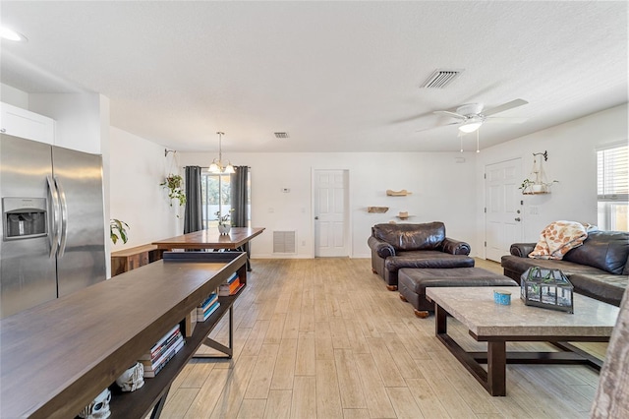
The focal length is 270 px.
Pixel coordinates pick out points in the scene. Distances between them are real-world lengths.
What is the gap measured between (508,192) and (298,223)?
14.3 feet

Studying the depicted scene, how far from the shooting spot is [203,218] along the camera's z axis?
242 inches

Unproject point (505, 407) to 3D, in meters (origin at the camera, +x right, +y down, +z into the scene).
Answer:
(1.18, 1.22, 1.65)

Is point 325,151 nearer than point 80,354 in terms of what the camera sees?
No

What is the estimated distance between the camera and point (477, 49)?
2109 mm

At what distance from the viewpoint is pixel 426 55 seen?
7.16 feet

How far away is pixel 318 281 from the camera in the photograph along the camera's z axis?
4359mm

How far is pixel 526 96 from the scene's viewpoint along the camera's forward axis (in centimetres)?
305

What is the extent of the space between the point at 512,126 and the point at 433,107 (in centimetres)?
190

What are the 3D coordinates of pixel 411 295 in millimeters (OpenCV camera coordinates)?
(1110, 986, 3070)

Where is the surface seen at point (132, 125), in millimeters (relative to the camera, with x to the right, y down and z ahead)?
(-2788, -1285, 4094)

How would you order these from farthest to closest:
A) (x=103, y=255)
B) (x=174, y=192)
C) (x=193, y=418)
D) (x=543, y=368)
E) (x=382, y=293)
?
(x=174, y=192), (x=382, y=293), (x=103, y=255), (x=543, y=368), (x=193, y=418)

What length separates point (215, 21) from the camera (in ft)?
5.82

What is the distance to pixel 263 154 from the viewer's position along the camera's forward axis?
244 inches

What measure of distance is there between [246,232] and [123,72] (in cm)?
256

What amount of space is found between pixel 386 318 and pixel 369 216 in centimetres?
350

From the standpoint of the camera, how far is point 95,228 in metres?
2.76

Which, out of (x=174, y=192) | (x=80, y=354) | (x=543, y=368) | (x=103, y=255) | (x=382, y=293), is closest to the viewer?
(x=80, y=354)

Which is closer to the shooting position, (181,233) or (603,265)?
(603,265)

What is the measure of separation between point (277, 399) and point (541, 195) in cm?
514

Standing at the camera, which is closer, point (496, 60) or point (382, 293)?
point (496, 60)

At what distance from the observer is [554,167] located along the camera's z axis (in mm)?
4277

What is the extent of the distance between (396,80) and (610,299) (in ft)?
8.92
